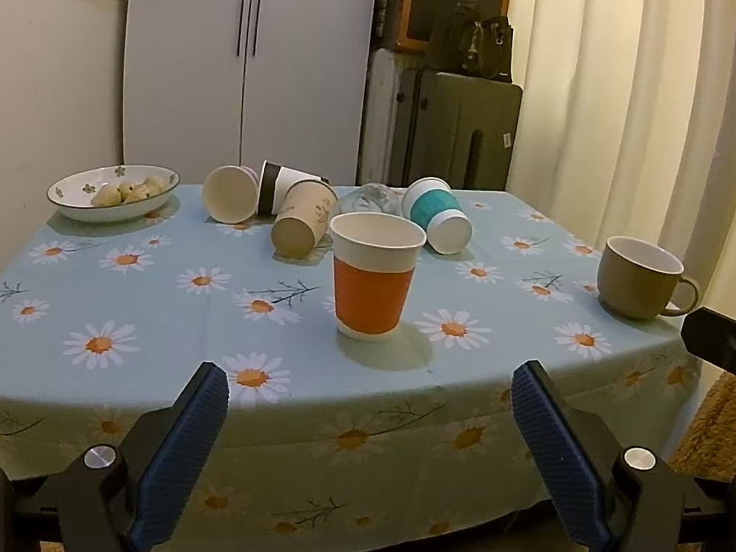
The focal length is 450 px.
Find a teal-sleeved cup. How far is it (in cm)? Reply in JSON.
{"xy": [428, 202], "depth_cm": 55.3}
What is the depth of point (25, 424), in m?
0.23
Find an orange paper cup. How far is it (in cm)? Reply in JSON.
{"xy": [376, 247], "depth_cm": 31.8}
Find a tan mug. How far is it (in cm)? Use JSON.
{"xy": [640, 276], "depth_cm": 40.5}
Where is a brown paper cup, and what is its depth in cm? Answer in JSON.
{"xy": [304, 215], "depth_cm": 47.3}
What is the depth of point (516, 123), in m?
1.45
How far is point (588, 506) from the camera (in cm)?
6.8
